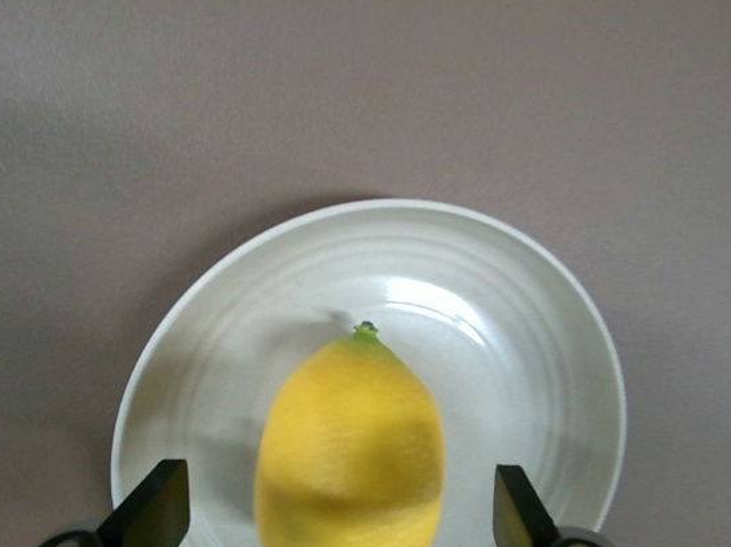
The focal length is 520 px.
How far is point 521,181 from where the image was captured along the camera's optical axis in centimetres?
21.0

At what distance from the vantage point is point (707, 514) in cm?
25.0

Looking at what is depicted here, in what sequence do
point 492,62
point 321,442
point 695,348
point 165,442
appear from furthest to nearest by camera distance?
1. point 695,348
2. point 492,62
3. point 165,442
4. point 321,442

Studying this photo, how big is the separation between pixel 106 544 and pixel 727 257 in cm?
26.2

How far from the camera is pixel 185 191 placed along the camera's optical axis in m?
0.19

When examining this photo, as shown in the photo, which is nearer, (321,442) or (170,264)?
(321,442)

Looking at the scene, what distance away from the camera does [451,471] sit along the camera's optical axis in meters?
0.20

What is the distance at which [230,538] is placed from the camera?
19.3cm

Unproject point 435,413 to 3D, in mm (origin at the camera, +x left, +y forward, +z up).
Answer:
(-23, 171, -47)

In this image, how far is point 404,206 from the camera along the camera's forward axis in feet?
0.57

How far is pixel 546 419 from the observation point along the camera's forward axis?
0.21 m

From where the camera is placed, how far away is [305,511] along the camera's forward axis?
146 mm

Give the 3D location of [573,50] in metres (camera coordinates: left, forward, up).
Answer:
(-0.083, 0.208, 0.089)

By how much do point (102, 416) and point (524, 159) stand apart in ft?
0.62

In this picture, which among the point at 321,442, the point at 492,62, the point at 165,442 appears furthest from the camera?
the point at 492,62

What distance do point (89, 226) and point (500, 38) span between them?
0.548 ft

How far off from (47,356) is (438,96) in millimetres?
172

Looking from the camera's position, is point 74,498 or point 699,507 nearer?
point 74,498

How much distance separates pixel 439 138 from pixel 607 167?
0.07 m

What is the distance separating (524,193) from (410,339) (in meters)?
0.08

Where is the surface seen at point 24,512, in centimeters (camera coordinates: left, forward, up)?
(12.6, 18.9, -8.9)

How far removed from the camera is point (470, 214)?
182mm

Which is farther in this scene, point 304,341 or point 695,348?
point 695,348
